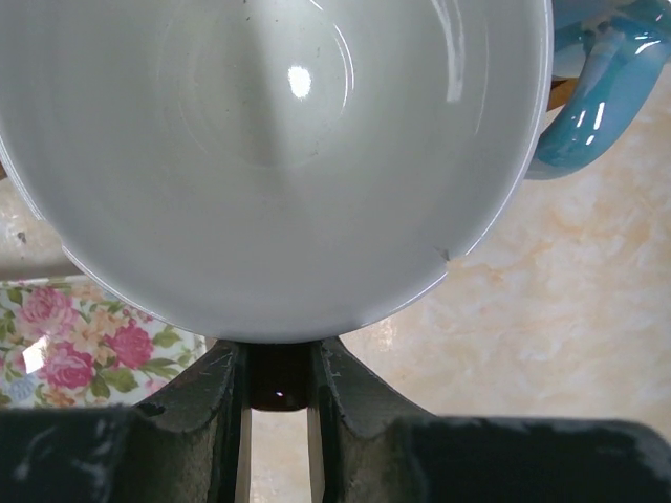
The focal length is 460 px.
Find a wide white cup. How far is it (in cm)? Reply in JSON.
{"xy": [260, 157], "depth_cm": 13.9}
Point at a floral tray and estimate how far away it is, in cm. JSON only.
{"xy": [60, 345], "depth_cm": 25.4}
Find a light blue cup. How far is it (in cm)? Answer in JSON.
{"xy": [585, 105], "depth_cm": 12.6}
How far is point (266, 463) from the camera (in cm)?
28.2
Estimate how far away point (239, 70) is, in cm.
13.4
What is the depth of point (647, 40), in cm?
11.6
